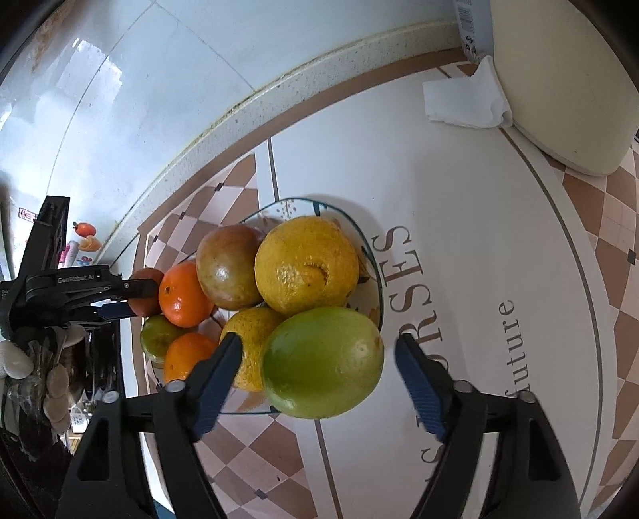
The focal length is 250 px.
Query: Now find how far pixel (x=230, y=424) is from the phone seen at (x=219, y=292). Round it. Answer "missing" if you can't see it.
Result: missing
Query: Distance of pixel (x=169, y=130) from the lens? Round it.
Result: roughly 25 centimetres
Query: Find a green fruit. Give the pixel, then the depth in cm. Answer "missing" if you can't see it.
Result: (x=322, y=362), 9 centimetres
